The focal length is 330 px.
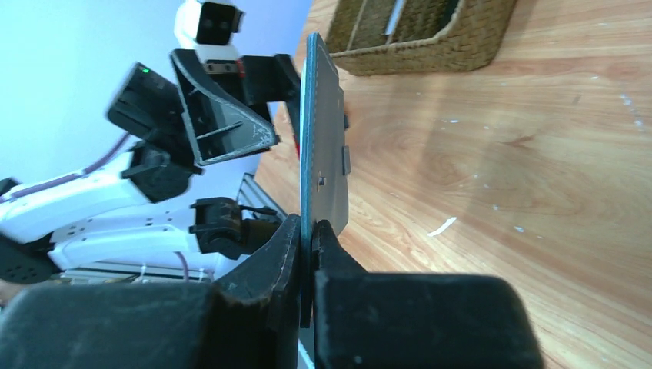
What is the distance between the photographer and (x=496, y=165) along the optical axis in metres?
0.279

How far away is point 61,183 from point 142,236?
124 millimetres

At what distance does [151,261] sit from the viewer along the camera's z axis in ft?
2.607

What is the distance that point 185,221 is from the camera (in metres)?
0.503

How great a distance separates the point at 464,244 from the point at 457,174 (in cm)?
6.5

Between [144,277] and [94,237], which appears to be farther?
[144,277]

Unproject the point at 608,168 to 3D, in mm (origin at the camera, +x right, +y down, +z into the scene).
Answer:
(187, -9, 213)

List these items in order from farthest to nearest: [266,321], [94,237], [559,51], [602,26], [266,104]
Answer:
[94,237], [266,104], [559,51], [602,26], [266,321]

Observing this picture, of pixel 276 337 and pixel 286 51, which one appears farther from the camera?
pixel 286 51

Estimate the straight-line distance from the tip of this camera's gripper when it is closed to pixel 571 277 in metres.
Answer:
0.189

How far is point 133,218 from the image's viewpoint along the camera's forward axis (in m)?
0.498

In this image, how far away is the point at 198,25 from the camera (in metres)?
0.310

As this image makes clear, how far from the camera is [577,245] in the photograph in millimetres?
217

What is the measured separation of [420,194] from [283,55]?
212 mm

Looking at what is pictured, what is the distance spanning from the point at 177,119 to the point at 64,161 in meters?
0.488

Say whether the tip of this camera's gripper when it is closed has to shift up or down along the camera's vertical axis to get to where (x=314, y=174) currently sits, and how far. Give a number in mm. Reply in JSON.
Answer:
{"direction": "up", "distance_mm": 21}

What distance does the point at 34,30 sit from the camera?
0.603 m

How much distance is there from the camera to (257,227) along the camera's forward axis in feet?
1.837

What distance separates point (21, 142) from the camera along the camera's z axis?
2.092 feet

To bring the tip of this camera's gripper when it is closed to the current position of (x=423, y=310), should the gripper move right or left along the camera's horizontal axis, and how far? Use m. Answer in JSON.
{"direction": "right", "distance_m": 0.016}

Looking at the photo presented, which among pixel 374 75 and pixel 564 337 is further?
pixel 374 75

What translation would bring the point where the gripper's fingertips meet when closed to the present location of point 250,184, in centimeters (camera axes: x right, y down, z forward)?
(-17.0, -1.4, 65.5)

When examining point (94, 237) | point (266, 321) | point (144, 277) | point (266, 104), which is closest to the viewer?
point (266, 321)

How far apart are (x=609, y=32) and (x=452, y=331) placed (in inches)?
11.85

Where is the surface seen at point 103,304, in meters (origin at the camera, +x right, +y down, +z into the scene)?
(-0.022, 0.012, 0.033)

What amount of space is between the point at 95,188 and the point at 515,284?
451 mm

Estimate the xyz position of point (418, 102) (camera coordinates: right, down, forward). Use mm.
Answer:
(110, -92, 377)
